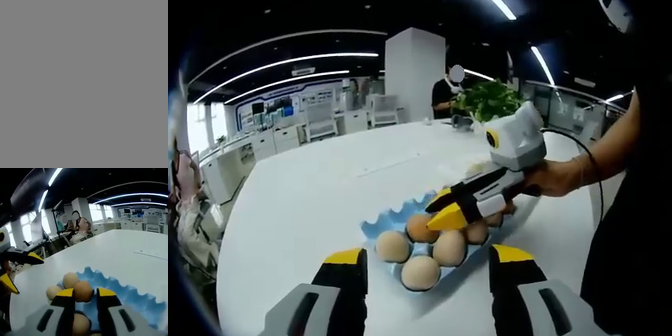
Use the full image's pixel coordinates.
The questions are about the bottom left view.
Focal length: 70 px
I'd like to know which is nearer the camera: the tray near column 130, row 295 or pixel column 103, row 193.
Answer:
the tray near column 130, row 295
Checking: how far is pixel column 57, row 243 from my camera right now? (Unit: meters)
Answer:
1.974 m
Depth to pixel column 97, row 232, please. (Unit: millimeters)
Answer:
3288 mm
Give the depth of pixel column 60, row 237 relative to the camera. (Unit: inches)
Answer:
69.2 in
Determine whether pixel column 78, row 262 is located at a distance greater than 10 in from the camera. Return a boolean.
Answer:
true
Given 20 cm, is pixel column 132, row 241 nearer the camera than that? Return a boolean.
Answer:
false
